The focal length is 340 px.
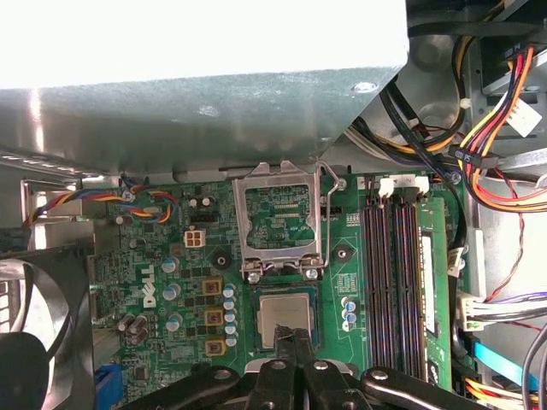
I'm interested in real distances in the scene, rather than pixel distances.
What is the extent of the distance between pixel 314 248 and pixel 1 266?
0.152 metres

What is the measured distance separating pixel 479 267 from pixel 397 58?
0.669ft

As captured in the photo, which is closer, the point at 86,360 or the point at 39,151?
the point at 39,151

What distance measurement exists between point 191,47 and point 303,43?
0.078 ft

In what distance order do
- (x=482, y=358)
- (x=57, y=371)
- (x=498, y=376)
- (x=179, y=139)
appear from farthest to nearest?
(x=498, y=376) → (x=482, y=358) → (x=57, y=371) → (x=179, y=139)

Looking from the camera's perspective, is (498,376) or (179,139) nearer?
(179,139)

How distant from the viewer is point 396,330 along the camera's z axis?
8.32 inches

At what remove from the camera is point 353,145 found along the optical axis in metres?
0.225

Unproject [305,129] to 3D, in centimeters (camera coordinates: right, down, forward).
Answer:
(1.2, -3.0, 12.7)

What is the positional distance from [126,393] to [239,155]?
0.167 m

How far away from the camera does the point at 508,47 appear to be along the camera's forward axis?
0.186 m

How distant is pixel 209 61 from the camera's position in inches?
2.80

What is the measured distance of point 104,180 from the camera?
220mm

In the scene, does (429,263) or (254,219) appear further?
(254,219)

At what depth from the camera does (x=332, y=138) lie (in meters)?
0.147

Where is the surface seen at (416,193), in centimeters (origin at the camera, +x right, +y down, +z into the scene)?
(8.2, -0.9, 19.4)

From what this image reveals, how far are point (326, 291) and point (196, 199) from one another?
0.100 meters

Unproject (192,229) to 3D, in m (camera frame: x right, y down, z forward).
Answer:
(-0.050, 0.012, 0.209)

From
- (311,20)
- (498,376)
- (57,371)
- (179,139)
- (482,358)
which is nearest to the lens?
(311,20)

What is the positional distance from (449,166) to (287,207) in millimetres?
102

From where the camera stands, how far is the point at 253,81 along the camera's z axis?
0.077 m

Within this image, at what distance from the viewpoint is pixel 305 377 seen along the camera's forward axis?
0.100 metres

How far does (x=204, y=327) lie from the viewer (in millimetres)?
211
